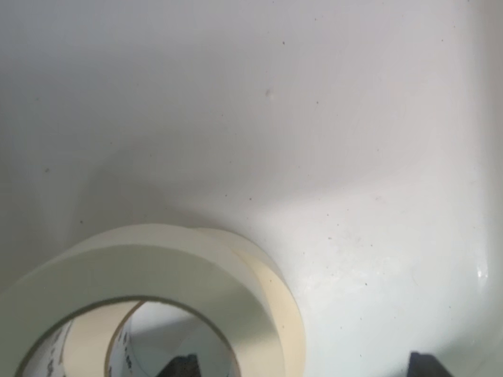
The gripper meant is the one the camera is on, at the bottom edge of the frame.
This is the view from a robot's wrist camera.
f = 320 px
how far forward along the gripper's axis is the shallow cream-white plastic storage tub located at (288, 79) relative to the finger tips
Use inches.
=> Approx. 5.3 in.
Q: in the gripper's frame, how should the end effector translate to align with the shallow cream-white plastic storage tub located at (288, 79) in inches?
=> Left by 0.2 in, up by 2.3 in.
